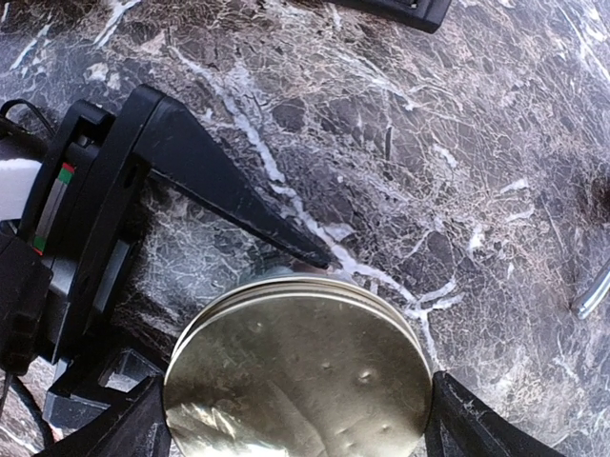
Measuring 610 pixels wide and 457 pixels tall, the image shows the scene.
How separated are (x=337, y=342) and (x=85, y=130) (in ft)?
0.314

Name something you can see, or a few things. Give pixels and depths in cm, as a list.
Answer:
- lid [300,362]: 8.2 cm

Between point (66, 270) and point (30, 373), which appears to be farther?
point (30, 373)

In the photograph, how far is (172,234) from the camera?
148 millimetres

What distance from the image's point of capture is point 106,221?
9.0 cm

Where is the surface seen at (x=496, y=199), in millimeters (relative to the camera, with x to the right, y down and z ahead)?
(108, -16, 154)

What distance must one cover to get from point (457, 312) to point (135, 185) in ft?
0.530

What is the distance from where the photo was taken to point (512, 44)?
151 millimetres

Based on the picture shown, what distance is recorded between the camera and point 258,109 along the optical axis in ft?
0.485

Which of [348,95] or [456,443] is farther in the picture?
[348,95]

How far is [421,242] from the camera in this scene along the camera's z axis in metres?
0.153

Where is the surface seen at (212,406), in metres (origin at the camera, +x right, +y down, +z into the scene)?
(-0.024, 0.051, 0.083)

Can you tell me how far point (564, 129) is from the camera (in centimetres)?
15.5

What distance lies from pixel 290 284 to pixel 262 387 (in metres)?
0.030

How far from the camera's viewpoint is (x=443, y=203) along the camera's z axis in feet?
0.502

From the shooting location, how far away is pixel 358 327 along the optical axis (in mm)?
81
